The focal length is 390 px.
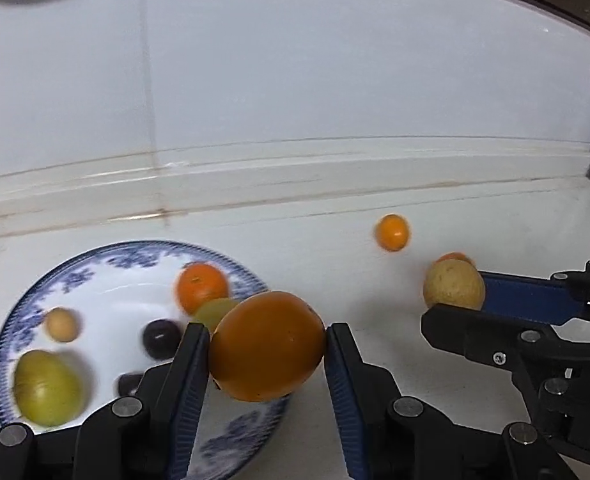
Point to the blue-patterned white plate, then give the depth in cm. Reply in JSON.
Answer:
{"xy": [117, 260], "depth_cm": 30.8}

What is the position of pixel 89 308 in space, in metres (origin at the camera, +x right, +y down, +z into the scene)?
(-0.159, 0.054, 0.273)

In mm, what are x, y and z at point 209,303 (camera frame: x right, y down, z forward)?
(-54, 40, 244)

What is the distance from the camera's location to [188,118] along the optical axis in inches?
13.32

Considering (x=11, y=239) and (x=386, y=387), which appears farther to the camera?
(x=11, y=239)

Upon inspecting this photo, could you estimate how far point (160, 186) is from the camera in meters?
0.359

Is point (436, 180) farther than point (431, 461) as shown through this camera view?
Yes

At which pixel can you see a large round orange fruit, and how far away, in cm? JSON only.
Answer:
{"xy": [266, 344], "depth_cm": 10.9}

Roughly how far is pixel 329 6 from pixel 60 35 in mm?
234

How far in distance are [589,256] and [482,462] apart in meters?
0.476

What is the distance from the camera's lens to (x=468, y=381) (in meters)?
0.264

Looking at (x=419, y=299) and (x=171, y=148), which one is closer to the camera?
(x=419, y=299)

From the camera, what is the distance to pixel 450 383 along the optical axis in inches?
10.32

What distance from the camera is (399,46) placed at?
350 mm

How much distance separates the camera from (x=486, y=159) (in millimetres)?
471

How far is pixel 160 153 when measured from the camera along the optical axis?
0.351 m

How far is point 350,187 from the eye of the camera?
16.93 inches

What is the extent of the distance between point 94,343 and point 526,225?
480 mm

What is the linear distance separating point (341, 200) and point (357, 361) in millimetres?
333
